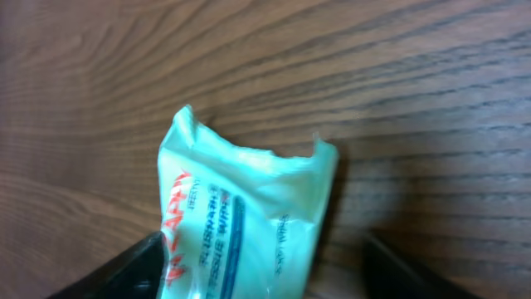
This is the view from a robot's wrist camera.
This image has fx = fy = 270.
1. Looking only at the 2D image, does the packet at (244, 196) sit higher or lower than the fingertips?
higher
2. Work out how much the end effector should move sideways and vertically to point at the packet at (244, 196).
0.3 in to the left, 0.5 in up
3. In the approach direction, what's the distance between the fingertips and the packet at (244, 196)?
about 0.5 in
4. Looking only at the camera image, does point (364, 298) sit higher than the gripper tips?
no
